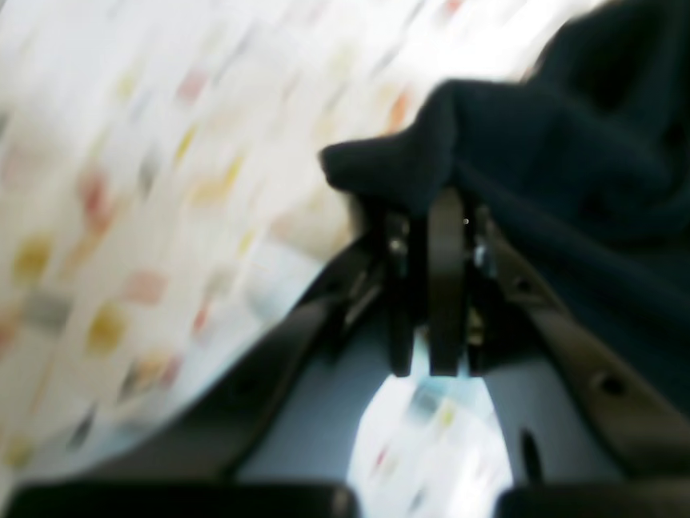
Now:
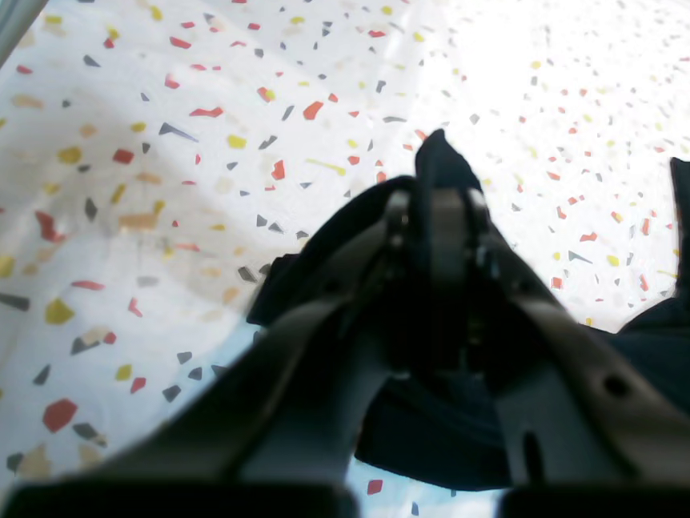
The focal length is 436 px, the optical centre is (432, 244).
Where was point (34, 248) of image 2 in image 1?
[71, 240]
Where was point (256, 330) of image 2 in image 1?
hidden
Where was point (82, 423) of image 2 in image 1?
hidden
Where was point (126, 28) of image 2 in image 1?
out of view
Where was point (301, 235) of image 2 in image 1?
hidden
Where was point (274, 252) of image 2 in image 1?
hidden
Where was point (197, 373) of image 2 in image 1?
hidden
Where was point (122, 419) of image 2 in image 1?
hidden
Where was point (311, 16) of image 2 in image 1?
out of view
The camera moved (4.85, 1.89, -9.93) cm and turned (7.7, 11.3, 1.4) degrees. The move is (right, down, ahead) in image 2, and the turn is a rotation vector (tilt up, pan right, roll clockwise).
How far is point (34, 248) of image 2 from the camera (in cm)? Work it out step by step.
Same point in image 1: (71, 240)
Lens distortion: small
With the camera's turn undone = (71, 240) rotated by (-7.7, -11.3, -1.4) degrees = (-110, 317)
Disparity in x = -110 − 34 = -144 px
Pixels from centre = -110 − 432 = -542 px
Depth = (focal length × move right − pixels from centre × move ahead) ÷ disparity = (436 × 4.85 − (-542) × (-9.93)) ÷ (-144) = (2114.6 − 5382.06) ÷ (-144) = -3267.46 ÷ (-144) = 22.7 cm
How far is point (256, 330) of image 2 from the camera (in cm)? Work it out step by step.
Same point in image 1: hidden, so can't triangulate
Estimated depth ≈ 25.3 cm
